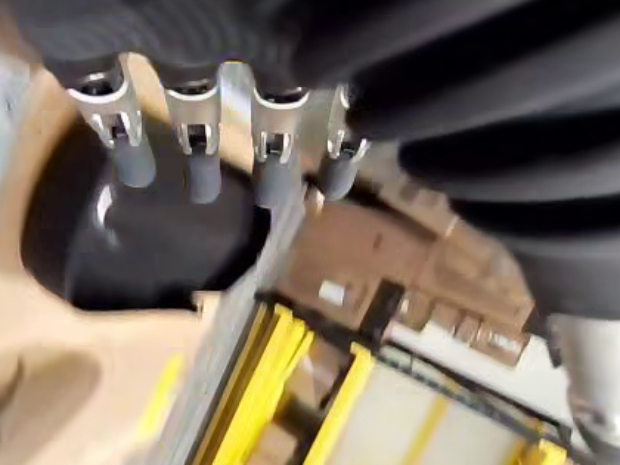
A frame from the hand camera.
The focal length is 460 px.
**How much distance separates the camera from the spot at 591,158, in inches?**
2.7 in

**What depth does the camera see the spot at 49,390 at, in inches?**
14.0 in

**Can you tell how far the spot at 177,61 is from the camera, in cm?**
9.1 cm

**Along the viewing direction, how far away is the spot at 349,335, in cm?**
189.1 cm

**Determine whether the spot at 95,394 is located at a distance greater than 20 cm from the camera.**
yes

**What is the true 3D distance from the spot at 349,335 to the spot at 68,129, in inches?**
66.6 in

